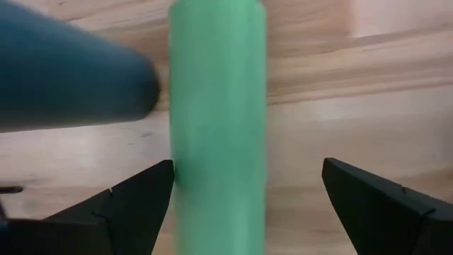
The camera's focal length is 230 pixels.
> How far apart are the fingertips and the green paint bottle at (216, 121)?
2.8 cm
